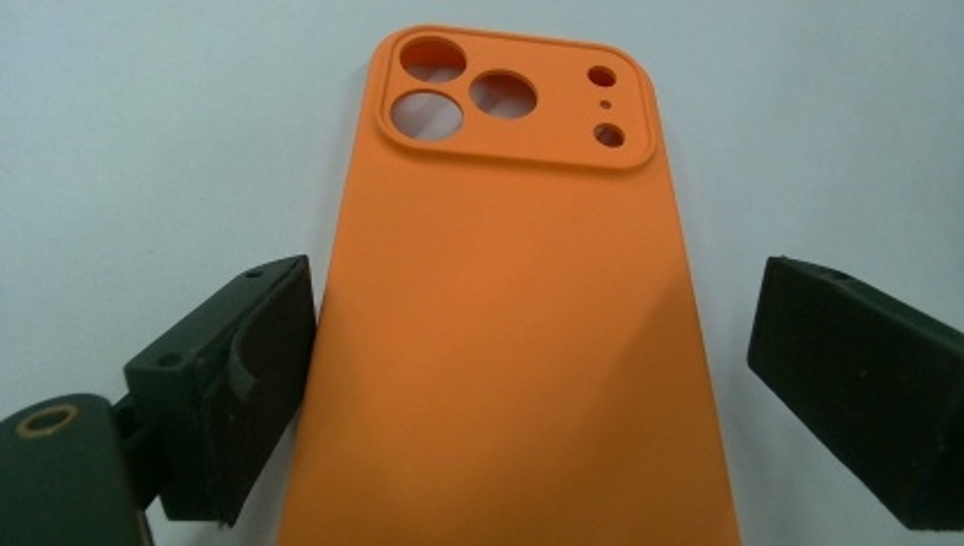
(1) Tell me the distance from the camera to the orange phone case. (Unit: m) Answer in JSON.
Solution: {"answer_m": 0.093}
